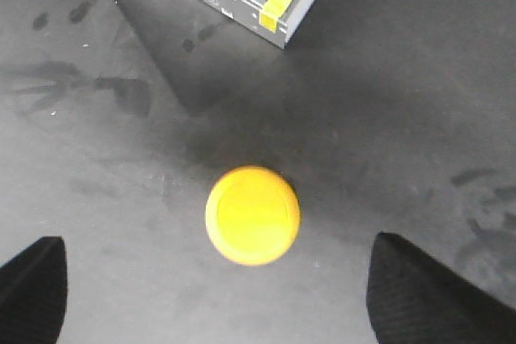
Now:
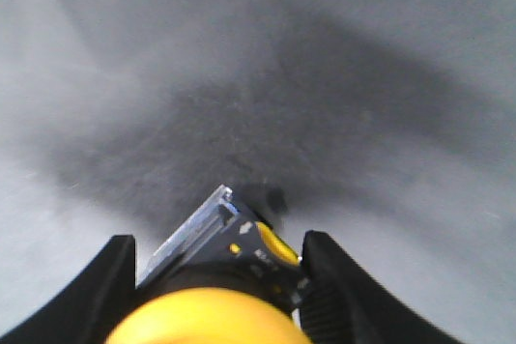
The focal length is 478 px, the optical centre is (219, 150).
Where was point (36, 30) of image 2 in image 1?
[154, 98]
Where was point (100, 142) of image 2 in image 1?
[188, 156]
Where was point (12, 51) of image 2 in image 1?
[141, 110]
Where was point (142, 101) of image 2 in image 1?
[210, 133]
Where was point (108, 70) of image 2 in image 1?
[192, 117]
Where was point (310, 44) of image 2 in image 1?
[301, 98]
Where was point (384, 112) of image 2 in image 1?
[345, 132]
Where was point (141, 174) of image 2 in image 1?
[211, 173]
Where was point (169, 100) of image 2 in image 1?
[225, 131]
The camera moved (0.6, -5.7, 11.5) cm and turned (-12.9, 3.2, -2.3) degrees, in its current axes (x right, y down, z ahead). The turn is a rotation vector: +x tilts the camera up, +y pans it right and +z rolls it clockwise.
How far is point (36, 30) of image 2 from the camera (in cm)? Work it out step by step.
Match in image 1: (154, 98)
Lens distortion: small
With the camera's turn undone = (154, 98) rotated by (12.9, -3.2, 2.3) degrees = (127, -20)
Disparity in x = 127 - 36 = 91 px
Pixels from centre = 127 - 219 = -92 px
Depth = (focal length * move right - pixels from centre * move ahead) / disparity = (478 * 0.6 - (-92) * 11.5) / 91 = (286.8 - (-1058)) / 91 = 1344.8 / 91 = 14.8 cm
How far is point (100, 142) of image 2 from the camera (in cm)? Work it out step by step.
Match in image 1: (188, 156)
Lens distortion: small
With the camera's turn undone = (188, 156) rotated by (12.9, -3.2, 2.3) degrees = (162, 45)
Disparity in y = 45 - 142 = -97 px
Pixels from centre = 45 - 150 = -105 px
Depth = (focal length * move down - pixels from centre * move ahead) / disparity = (478 * (-5.7) - (-105) * 11.5) / (-97) = (-2724.6 - (-1207.5)) / (-97) = -1517.1 / (-97) = 15.6 cm
